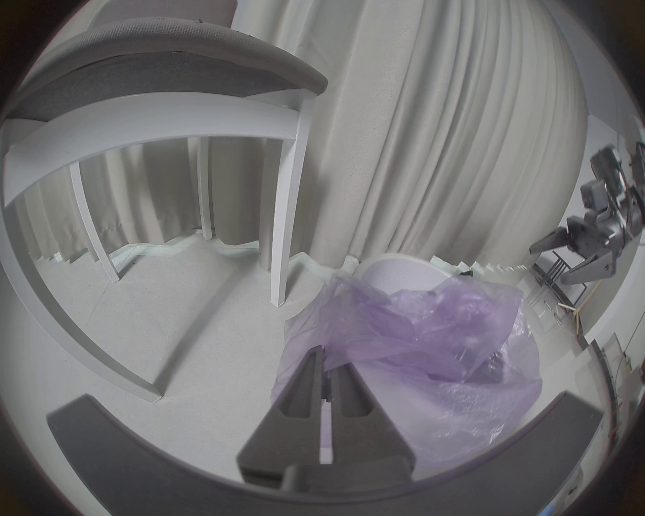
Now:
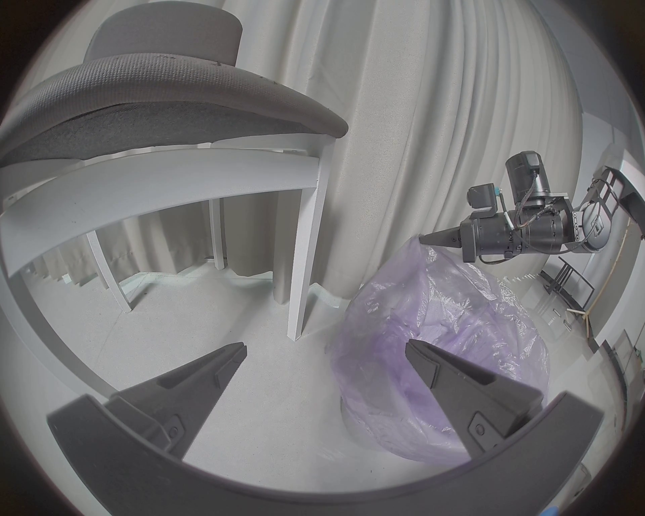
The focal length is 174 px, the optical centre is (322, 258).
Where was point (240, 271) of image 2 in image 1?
[227, 240]
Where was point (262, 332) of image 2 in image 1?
[246, 297]
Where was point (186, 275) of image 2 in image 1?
[174, 245]
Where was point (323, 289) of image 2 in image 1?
[310, 258]
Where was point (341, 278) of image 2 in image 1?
[327, 246]
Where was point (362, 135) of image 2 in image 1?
[351, 102]
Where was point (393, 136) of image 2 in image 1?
[381, 103]
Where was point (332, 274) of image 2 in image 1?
[319, 243]
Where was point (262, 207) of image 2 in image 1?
[249, 173]
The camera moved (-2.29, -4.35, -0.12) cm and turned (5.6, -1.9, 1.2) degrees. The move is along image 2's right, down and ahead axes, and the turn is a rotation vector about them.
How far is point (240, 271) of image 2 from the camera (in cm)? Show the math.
Match in image 1: (227, 240)
Lens distortion: too large to triangulate
Depth by eye ≈ 51.6 cm
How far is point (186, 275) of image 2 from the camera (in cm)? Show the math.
Match in image 1: (174, 245)
Lens distortion: too large to triangulate
Depth by eye ≈ 50.5 cm
